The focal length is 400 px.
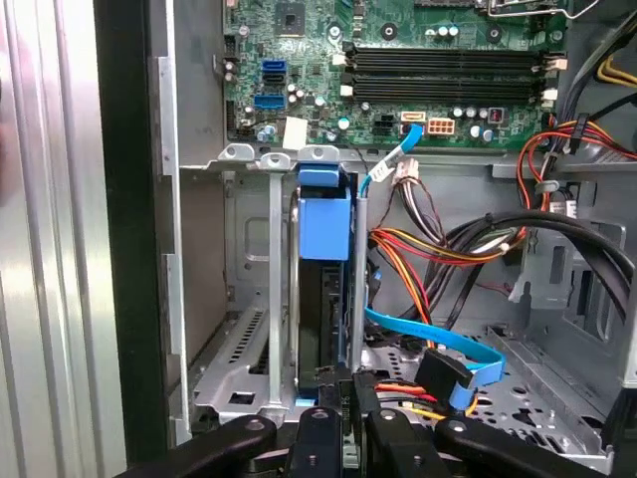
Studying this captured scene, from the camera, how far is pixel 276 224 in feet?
0.57

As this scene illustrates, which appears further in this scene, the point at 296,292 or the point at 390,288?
the point at 390,288

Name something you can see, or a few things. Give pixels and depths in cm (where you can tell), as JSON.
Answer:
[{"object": "motherboard", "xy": [398, 60], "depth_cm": 28.3}, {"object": "metal drive cage", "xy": [250, 378], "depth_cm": 21.7}, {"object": "disk", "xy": [323, 213], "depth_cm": 16.8}, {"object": "blue flat cable", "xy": [439, 333]}]

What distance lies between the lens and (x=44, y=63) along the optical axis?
12.49 inches

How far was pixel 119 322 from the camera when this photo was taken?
162 millimetres

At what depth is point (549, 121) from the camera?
282 millimetres

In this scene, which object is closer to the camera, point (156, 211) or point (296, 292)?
point (156, 211)

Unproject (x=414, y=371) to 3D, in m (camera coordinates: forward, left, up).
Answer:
(0.264, -0.065, -0.086)

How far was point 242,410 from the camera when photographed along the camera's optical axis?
0.19 meters

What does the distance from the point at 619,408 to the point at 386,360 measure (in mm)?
133

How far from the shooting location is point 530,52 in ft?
0.91

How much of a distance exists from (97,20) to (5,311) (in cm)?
32.9

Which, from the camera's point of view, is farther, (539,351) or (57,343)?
(57,343)

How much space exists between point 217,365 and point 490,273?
0.758 ft

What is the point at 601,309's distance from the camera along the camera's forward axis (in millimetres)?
302

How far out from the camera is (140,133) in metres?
0.15

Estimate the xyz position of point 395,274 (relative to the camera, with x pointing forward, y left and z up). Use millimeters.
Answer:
(328, -64, -25)

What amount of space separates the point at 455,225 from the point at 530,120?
95 mm
